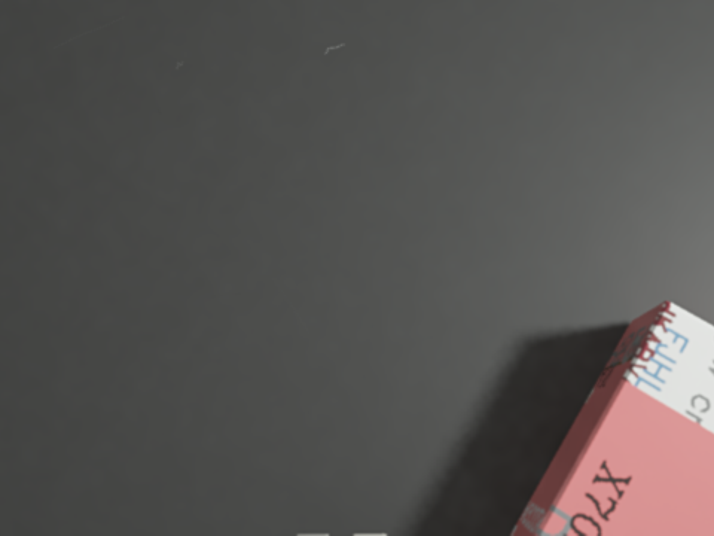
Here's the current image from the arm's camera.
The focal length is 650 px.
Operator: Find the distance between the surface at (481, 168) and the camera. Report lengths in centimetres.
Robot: 18.2
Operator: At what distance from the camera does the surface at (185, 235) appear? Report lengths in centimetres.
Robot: 18.8
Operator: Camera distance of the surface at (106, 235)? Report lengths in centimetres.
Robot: 19.0
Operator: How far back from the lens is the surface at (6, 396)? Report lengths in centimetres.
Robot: 18.2
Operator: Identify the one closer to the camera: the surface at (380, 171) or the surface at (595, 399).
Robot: surface at (595, 399)
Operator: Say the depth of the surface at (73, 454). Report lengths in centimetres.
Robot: 17.5
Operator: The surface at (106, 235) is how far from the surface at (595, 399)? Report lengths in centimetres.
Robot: 14.0
